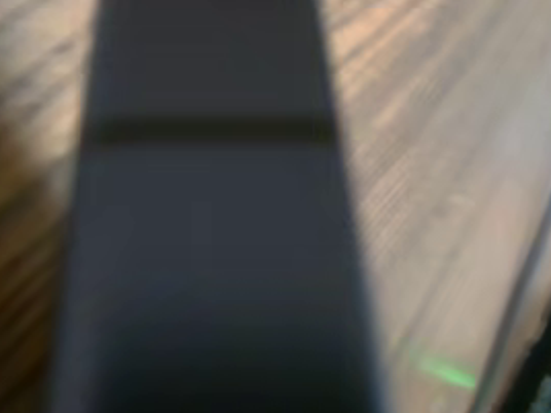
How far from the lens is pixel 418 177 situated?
9.46 inches

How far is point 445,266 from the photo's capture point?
0.288 m

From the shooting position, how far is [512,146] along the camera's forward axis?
323 mm

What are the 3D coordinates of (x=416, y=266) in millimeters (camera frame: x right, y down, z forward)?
(53, 23, 261)

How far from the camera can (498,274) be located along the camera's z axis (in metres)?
0.364

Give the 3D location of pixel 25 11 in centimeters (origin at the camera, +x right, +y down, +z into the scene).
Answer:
(-3.8, -3.0, 10.0)

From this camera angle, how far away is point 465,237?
0.988 feet

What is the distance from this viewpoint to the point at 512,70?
0.294 metres

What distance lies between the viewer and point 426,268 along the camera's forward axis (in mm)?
270

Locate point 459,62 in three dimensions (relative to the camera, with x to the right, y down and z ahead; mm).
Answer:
(64, -50, 245)

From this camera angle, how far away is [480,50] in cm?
25.6

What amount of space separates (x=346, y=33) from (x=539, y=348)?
0.366 meters

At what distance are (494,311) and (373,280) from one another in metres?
0.172

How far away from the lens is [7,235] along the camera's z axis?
0.107 metres

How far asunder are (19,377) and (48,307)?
14mm
